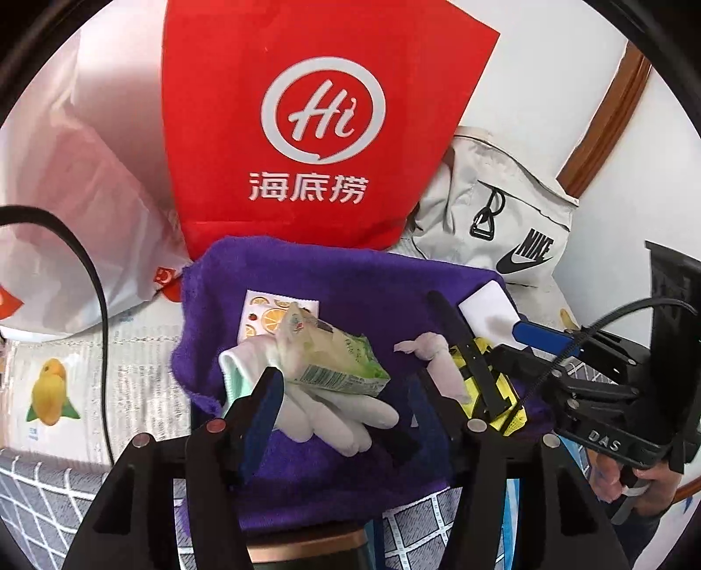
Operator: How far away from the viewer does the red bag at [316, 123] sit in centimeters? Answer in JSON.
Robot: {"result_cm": 15.3}
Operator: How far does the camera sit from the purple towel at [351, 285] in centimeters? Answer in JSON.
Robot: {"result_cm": 26.0}
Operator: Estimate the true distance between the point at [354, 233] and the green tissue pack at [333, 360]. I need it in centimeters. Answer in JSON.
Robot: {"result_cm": 14.5}
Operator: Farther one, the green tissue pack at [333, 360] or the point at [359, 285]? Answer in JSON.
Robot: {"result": "point at [359, 285]"}
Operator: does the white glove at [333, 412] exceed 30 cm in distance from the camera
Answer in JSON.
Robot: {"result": false}
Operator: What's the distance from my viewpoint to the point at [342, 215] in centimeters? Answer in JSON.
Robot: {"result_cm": 23.5}
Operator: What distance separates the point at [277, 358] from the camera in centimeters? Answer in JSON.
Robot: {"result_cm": 14.9}
